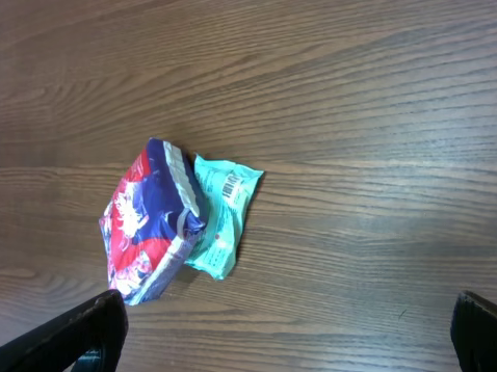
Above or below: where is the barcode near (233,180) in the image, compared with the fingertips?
Above
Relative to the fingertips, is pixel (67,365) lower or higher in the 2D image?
Lower
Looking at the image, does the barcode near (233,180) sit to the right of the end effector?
No
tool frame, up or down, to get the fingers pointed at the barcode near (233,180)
Down
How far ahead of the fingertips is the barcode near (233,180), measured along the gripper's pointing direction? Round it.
~26cm
